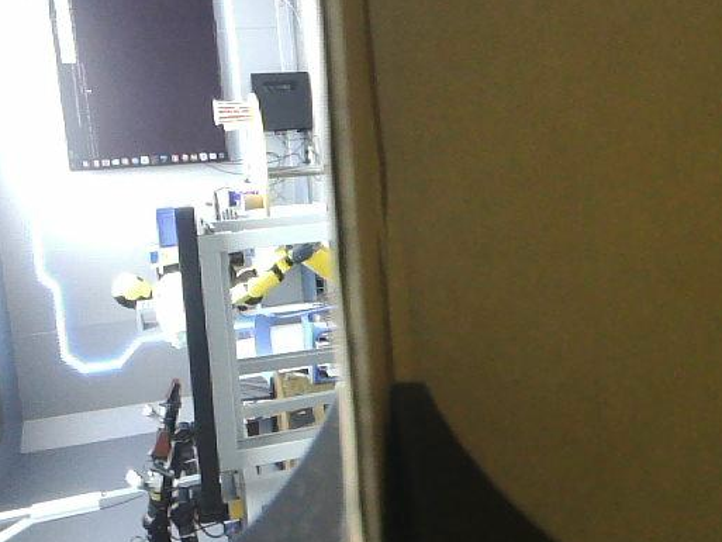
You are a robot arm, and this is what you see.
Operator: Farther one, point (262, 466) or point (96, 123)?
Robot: point (96, 123)
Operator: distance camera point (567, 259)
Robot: 5.9 in
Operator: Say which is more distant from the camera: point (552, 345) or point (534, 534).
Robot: point (552, 345)
